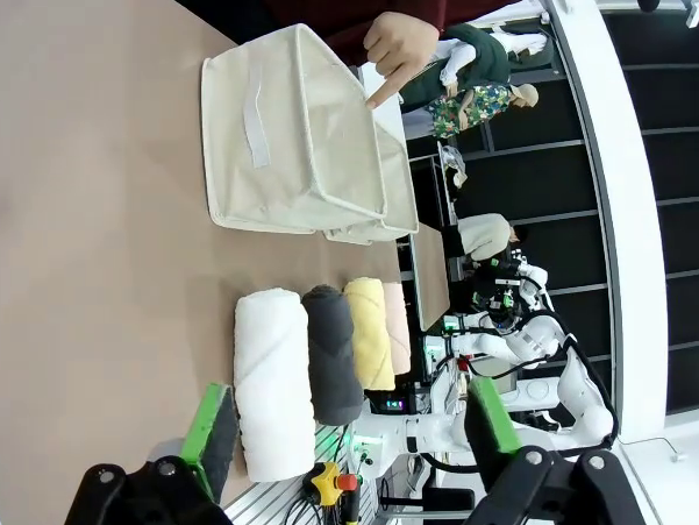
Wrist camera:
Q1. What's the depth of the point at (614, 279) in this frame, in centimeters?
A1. 365.6 centimeters

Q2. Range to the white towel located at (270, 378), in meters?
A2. 0.426 meters

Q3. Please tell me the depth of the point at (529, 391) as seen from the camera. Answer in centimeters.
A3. 384.1 centimeters

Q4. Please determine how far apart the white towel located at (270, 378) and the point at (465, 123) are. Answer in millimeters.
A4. 2644 millimeters

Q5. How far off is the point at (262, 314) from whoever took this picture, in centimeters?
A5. 43.9 centimeters

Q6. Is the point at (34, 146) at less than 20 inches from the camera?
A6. yes

